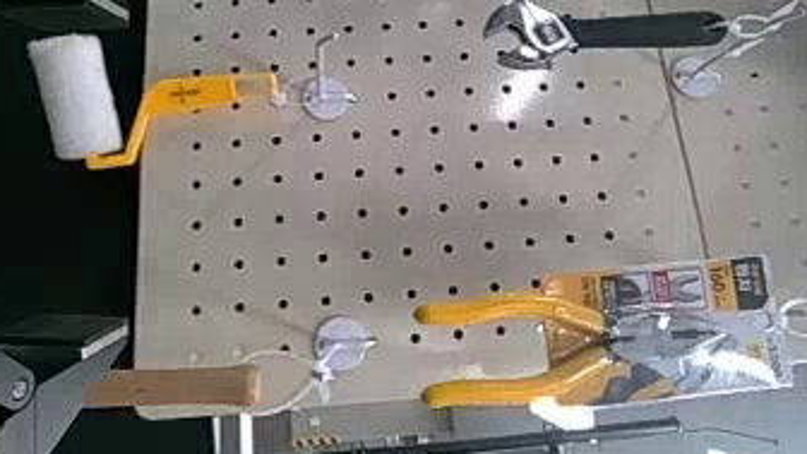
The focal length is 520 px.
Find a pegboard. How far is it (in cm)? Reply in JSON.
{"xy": [493, 176], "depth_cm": 37.5}
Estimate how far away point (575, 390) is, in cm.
26.5
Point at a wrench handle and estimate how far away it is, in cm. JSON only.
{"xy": [676, 30], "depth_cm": 30.7}
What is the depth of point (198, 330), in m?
0.34
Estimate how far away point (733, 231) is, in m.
0.37
